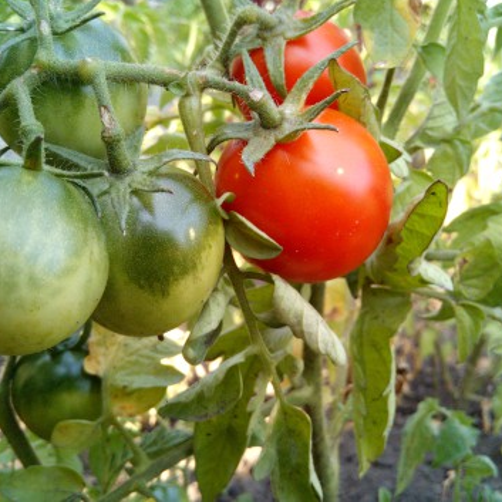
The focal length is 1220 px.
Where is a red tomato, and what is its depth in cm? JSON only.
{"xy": [314, 198], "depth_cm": 36.5}
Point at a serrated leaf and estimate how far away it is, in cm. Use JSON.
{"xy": [374, 370], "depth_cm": 45.2}
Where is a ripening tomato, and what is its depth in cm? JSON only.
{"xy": [13, 260], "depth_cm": 31.0}
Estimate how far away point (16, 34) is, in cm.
36.2
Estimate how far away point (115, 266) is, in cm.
34.1
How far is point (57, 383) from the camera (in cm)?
47.6
